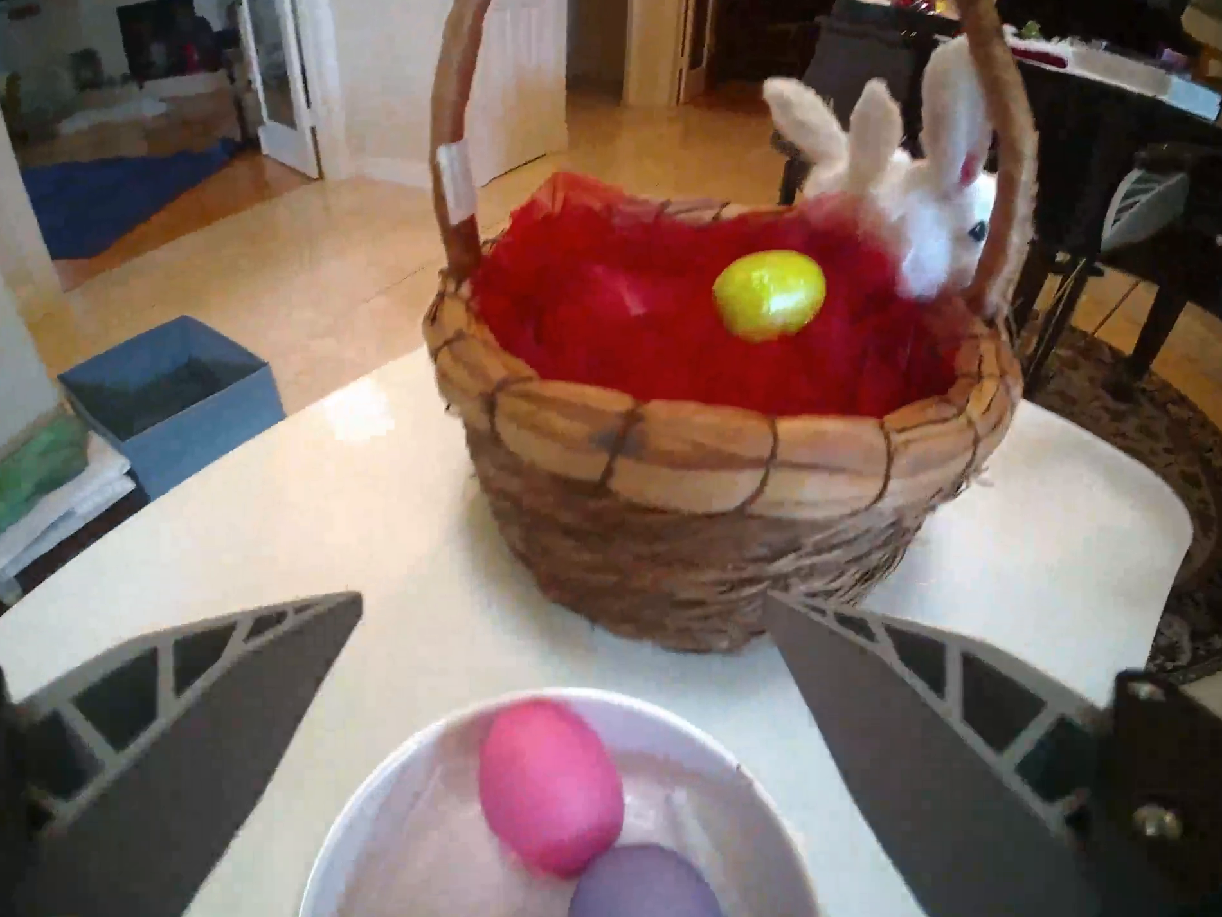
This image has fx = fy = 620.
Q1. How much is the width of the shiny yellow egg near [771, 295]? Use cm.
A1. Approximately 4.3 cm.

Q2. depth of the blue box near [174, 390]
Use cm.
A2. Approximately 140.9 cm.

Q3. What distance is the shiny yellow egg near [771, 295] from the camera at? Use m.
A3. Approximately 0.229 m.

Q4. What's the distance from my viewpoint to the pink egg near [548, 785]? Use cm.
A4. Approximately 16.3 cm.

